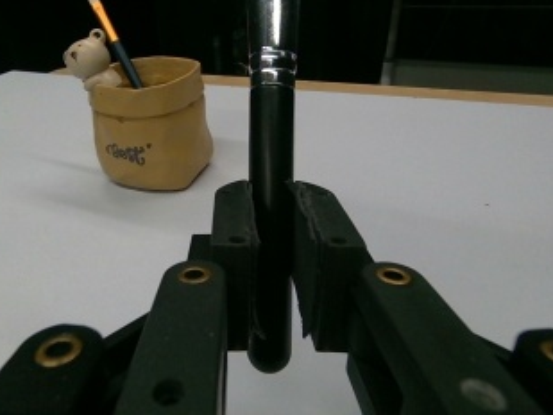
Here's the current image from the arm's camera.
**Viewed in portrait after a clockwise quarter-turn, does the tan pouch-shaped holder at (151, 127) lie toward the top or bottom?**
top

**After flipping this image so left swaps with right, is the tan pouch-shaped holder at (151, 127) on the right or left?**
right

